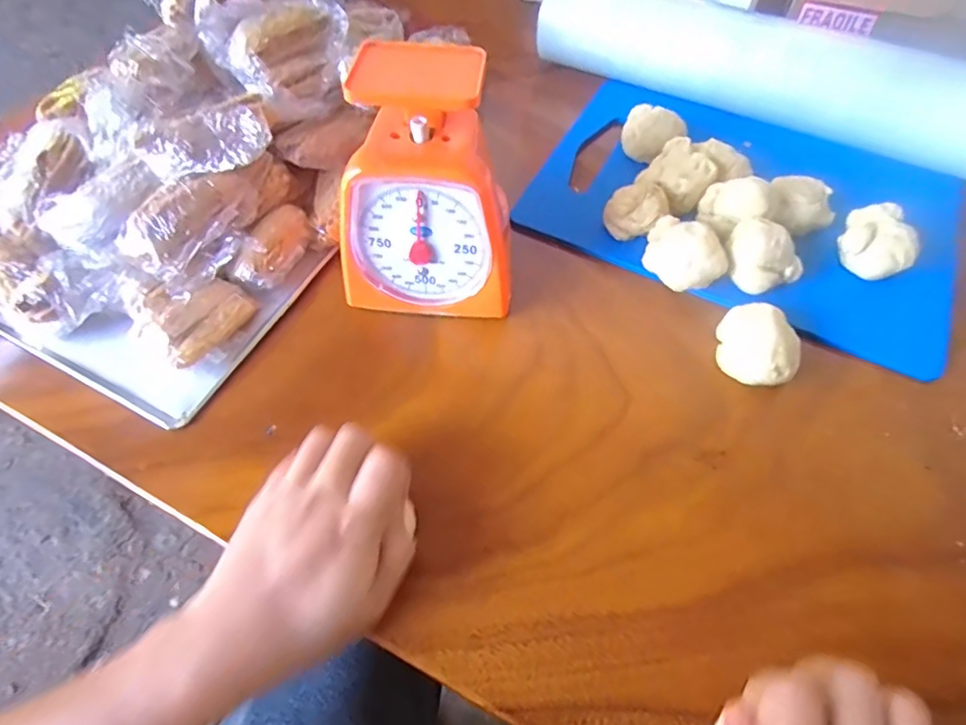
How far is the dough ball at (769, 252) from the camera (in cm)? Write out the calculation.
Opposite edges: (760, 218), (760, 294)
True size ≈ 5.8 cm
Size in pixels = 294 − 218 = 76 px
Focal length ≈ 530 px
Depth = focal length × true size ÷ size in pixels = 530 × 5.8 ÷ 76 = 40.4 cm
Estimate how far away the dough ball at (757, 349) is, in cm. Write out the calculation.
Opposite edges: (715, 349), (801, 349)
True size ≈ 5.9 cm
Size in pixels = 801 − 715 = 86 px
Depth = focal length × true size ÷ size in pixels = 530 × 5.9 ÷ 86 = 36.4 cm
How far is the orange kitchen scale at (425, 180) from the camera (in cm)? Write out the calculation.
Opposite edges: (427, 43), (427, 315)
True size ≈ 18.4 cm
Size in pixels = 315 − 43 = 272 px
Depth = focal length × true size ÷ size in pixels = 530 × 18.4 ÷ 272 = 35.9 cm
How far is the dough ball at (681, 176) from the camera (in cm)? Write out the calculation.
Opposite edges: (716, 164), (671, 213)
True size ≈ 5.6 cm
Size in pixels = √((716 − 671)² + (213 − 164)²) = 67 px
Depth = focal length × true size ÷ size in pixels = 530 × 5.6 ÷ 67 = 44.3 cm
